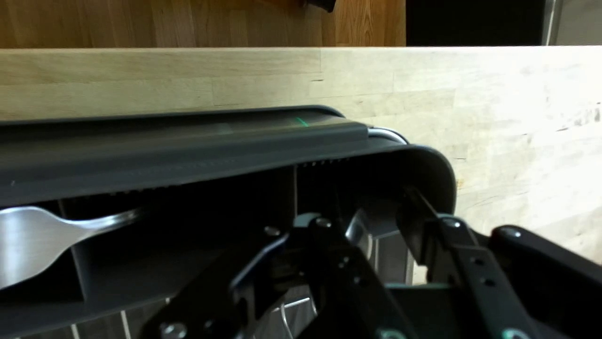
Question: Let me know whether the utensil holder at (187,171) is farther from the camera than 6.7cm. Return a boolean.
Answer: true

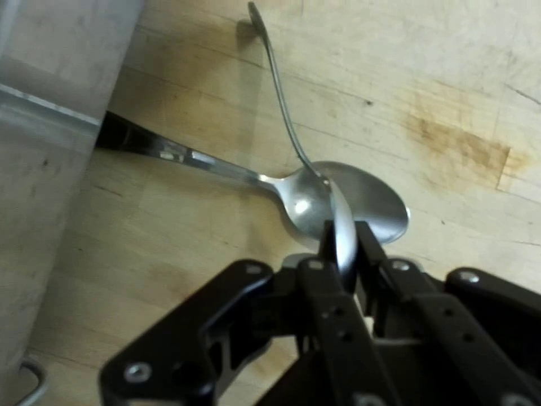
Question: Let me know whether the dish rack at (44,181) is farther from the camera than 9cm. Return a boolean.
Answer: true

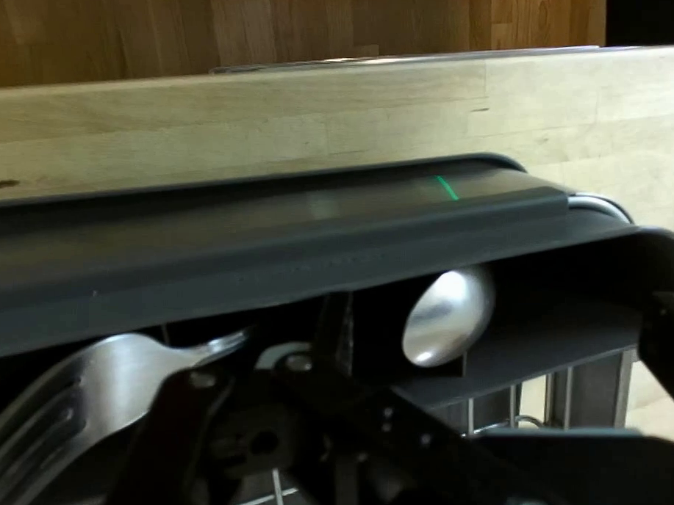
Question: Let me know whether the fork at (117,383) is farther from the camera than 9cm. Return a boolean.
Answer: true

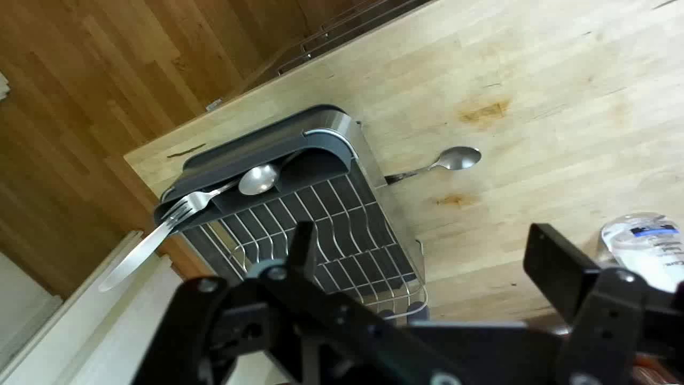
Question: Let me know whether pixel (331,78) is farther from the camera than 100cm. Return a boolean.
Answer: false

